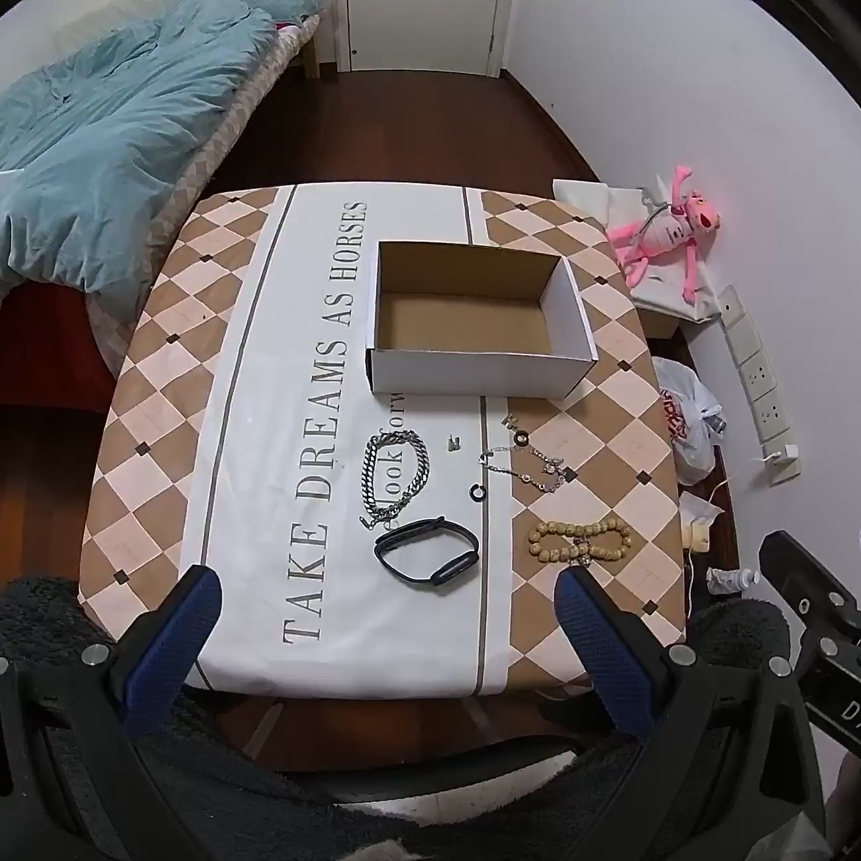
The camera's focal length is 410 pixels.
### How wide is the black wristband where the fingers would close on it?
Around 7.1 centimetres

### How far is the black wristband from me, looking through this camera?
Around 30.7 centimetres

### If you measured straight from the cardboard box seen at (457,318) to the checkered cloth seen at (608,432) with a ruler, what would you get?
Around 18.2 centimetres

